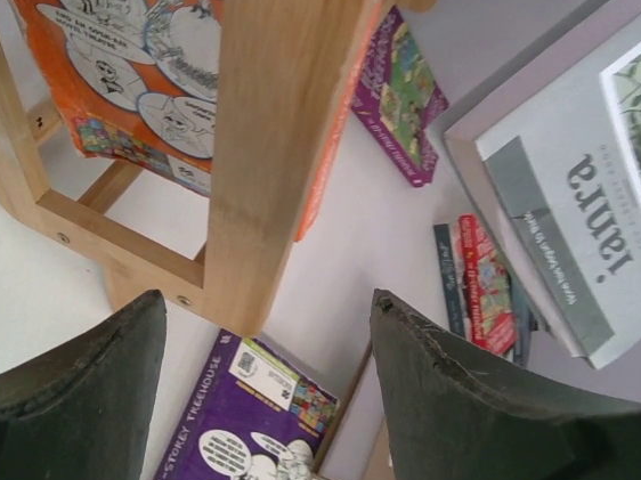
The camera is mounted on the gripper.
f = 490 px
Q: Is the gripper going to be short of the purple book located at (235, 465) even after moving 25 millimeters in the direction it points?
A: no
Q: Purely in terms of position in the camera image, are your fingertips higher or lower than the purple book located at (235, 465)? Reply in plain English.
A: The fingertips are higher in the camera image.
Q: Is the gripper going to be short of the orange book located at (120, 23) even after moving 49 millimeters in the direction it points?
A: yes
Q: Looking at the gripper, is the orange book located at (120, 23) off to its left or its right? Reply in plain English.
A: To line up with the orange book located at (120, 23), the gripper must shift left.
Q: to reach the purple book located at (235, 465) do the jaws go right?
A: no
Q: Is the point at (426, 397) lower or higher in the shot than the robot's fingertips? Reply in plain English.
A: In the shot, the point at (426, 397) appears lower than the robot's fingertips.
